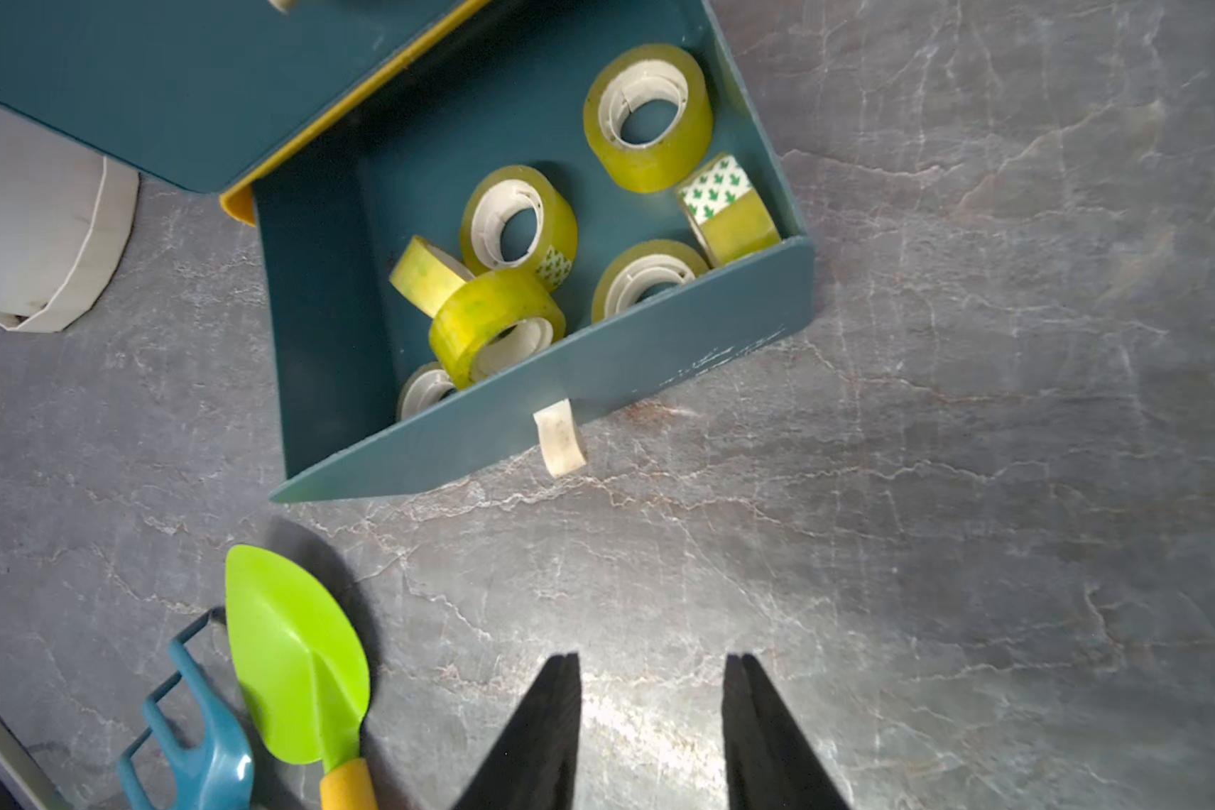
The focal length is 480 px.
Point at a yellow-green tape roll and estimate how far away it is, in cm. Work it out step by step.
Location: (654, 72)
Edges: (586, 133), (710, 104)
Apparent span = √((710 - 586)² + (133 - 104)²) = 127 px
Actual span ≈ 4.9 cm
Distance from the camera = focal length · actual span / apparent span = 480 · 4.9 / 127 = 18.5 cm
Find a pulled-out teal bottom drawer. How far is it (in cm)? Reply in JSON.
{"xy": [479, 111], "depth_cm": 23.4}
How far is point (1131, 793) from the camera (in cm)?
12.8
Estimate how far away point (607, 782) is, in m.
0.174
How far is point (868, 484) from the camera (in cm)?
15.9
